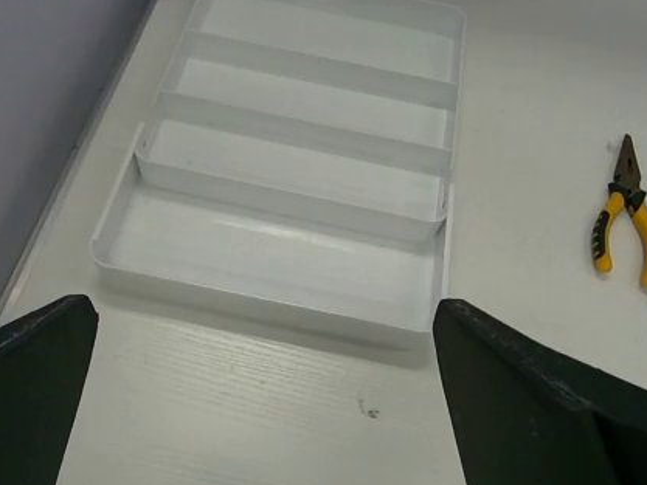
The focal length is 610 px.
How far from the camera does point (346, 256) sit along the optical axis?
1.645 ft

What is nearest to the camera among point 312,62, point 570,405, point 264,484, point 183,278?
point 570,405

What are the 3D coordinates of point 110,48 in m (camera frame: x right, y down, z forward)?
(-0.221, -0.202, 0.617)

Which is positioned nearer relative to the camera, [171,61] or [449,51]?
[171,61]

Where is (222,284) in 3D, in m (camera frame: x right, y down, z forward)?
(-0.080, 0.033, 0.479)

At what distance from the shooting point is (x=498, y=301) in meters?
0.500

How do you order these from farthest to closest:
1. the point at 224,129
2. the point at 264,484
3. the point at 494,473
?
the point at 224,129 > the point at 264,484 > the point at 494,473

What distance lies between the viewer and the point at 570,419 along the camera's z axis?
0.083 meters

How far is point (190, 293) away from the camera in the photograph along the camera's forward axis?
469 millimetres

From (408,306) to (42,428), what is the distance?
1.282ft

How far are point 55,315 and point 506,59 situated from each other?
0.601 m

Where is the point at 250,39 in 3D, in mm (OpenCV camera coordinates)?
(-74, -206, 609)

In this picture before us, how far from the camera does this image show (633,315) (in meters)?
0.508

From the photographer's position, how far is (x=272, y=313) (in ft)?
1.537

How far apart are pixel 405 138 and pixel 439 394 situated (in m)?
0.234

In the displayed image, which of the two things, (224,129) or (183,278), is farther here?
(224,129)

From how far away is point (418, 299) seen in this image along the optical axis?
490 millimetres

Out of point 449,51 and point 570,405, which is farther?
point 449,51

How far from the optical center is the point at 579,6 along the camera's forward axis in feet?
2.253

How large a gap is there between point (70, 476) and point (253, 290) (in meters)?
0.185

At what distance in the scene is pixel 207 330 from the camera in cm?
46.1

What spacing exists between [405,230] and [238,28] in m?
0.279

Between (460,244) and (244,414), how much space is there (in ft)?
0.753
